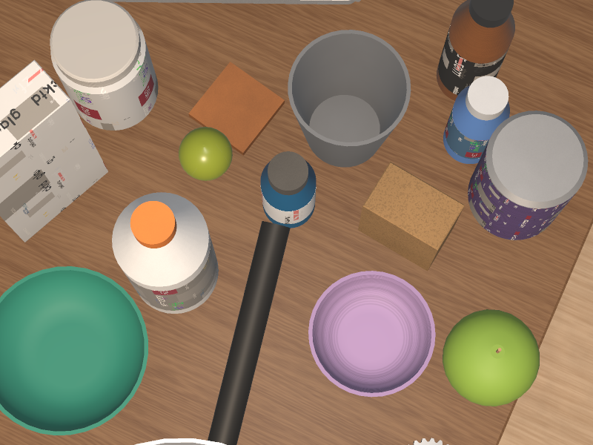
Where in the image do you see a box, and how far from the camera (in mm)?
(409, 216), 946 mm

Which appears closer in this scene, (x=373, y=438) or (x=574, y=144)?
(x=574, y=144)

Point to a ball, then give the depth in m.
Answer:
[205, 153], 0.996 m

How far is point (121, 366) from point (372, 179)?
0.249m

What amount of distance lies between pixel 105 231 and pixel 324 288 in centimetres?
18.1

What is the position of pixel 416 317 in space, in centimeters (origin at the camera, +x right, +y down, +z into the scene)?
(9.4, 7.3, 99.6)

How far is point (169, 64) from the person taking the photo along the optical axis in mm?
1058

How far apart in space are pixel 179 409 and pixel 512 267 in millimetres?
285

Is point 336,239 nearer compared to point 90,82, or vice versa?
point 90,82

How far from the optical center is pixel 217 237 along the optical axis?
3.357 ft

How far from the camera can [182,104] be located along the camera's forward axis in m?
1.050

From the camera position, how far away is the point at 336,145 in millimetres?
938

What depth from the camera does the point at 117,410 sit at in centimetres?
95.6

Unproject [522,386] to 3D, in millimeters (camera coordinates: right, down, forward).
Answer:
(167, 120, 943)

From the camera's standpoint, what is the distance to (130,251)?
88.6 centimetres

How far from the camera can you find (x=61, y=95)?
2.827 ft

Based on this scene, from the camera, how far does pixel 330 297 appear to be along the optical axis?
99.5 centimetres

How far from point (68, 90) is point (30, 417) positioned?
0.249 metres
